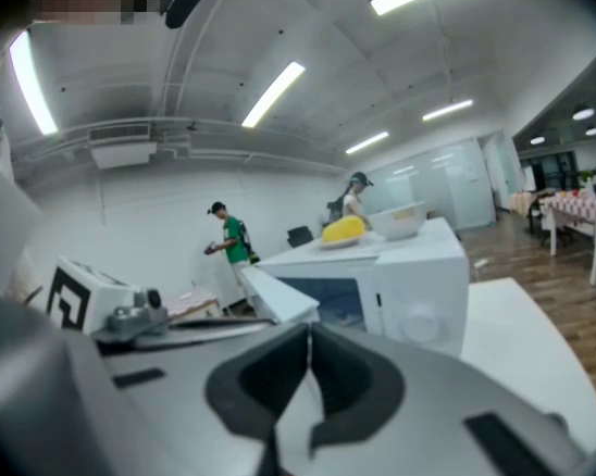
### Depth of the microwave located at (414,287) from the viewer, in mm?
~143 millimeters.

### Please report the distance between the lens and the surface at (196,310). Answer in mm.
~1050 millimeters.

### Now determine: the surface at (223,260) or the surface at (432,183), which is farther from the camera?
The surface at (432,183).

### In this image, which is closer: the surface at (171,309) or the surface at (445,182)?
The surface at (171,309).

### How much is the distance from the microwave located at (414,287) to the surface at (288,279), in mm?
~410 millimeters.

